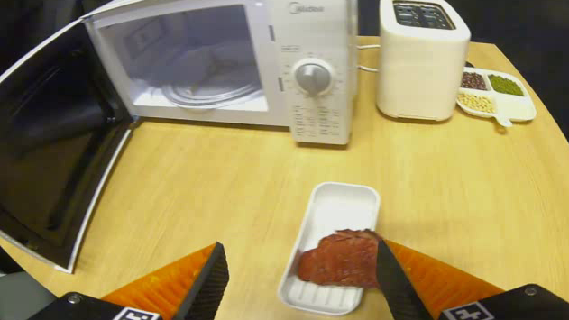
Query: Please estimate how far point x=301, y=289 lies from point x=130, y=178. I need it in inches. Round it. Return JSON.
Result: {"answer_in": 12}
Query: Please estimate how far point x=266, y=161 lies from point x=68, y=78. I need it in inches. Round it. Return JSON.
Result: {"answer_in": 13}
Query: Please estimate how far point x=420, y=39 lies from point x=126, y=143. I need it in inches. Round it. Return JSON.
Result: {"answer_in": 20}
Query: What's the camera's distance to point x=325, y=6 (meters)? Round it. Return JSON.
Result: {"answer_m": 0.24}
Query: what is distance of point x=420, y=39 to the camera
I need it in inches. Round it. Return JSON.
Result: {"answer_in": 12}
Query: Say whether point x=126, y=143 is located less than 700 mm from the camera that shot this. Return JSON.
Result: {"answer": true}
